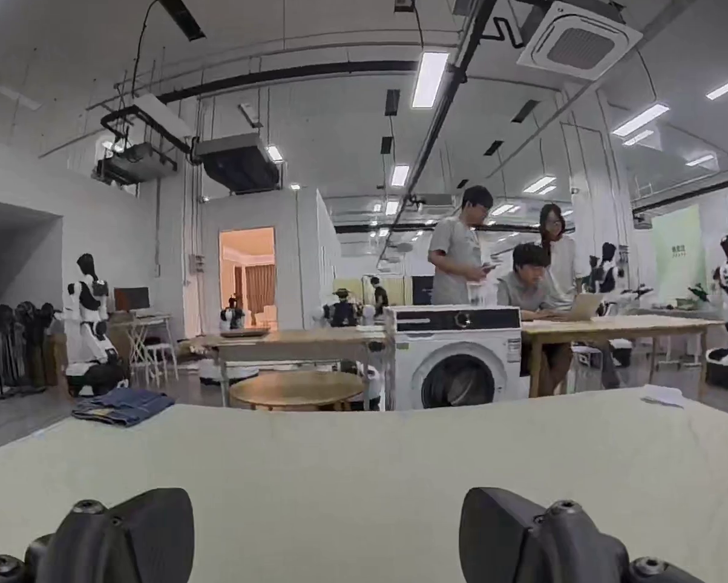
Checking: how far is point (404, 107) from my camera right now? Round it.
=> 686 centimetres
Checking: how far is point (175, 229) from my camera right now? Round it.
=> 553 centimetres
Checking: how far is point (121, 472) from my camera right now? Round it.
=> 48 centimetres
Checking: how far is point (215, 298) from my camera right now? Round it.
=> 621 centimetres
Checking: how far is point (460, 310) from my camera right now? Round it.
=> 145 centimetres
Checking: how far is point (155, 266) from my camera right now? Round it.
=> 548 centimetres
